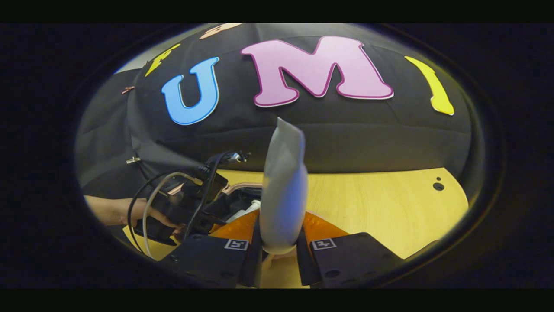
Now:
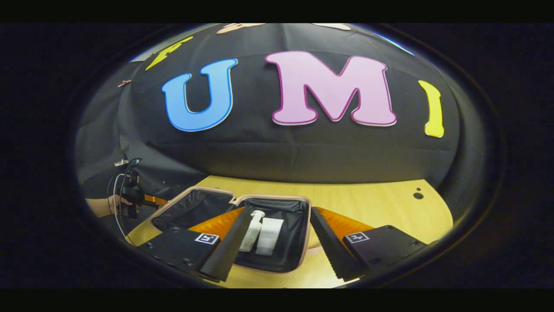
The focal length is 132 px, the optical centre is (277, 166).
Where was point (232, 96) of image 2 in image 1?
[217, 88]
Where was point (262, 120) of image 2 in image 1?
[246, 105]
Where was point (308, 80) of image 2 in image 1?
[282, 63]
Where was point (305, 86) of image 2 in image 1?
[280, 68]
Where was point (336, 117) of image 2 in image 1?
[320, 93]
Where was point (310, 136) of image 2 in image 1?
[297, 117]
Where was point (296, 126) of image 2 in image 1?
[280, 107]
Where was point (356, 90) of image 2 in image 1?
[335, 65]
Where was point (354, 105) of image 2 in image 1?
[337, 79]
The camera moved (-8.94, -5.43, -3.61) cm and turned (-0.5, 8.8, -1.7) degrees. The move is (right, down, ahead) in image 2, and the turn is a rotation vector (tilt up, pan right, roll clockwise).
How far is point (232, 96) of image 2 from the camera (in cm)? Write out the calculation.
Match in image 1: (217, 88)
Lens distortion: too large to triangulate
Depth ≈ 30.1 cm
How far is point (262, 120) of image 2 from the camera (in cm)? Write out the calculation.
Match in image 1: (246, 105)
Lens distortion: too large to triangulate
Depth ≈ 35.0 cm
